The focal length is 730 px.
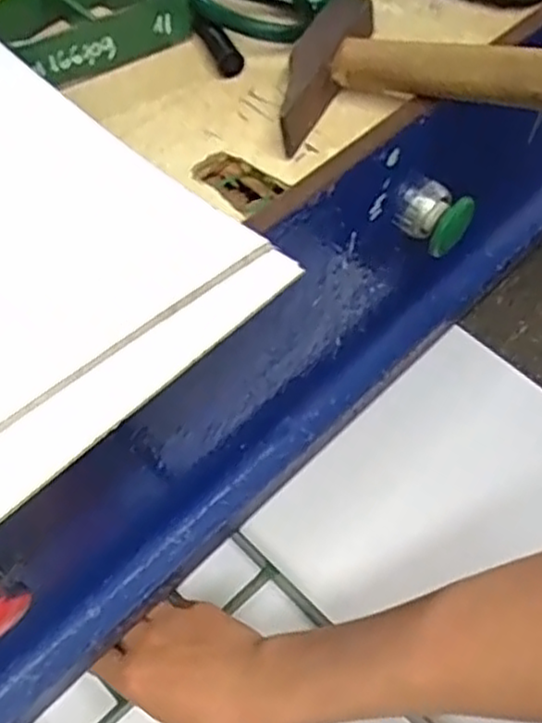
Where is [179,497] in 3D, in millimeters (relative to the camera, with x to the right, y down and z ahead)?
(-57, 85, 453)

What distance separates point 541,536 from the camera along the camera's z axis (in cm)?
61.8

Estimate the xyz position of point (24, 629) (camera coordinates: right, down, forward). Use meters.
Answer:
(-0.140, 0.152, 0.407)

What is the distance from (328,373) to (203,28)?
0.227 metres

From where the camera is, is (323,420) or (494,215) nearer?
(323,420)

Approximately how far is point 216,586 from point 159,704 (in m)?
0.126

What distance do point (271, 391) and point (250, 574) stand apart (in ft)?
0.599

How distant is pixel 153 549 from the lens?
1.453 ft

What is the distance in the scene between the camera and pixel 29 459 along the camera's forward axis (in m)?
0.228

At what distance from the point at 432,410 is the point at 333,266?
0.298 m

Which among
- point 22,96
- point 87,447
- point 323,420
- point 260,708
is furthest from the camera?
point 323,420

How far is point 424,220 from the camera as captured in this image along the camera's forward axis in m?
0.439

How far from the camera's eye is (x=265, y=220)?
13.20 inches

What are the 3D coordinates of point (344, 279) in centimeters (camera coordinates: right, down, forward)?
(4.3, -4.8, 43.0)

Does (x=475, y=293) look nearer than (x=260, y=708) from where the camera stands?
No

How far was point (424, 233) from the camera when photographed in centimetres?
44.4

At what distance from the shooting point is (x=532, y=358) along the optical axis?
68.7 centimetres

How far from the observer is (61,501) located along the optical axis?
42.8 centimetres

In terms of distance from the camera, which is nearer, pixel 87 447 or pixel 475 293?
pixel 87 447

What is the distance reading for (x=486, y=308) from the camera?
719 mm

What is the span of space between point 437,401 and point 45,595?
1.280 feet

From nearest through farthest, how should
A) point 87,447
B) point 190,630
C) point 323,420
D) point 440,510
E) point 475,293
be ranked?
point 87,447 < point 190,630 < point 323,420 < point 475,293 < point 440,510

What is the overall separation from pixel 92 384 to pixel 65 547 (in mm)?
218
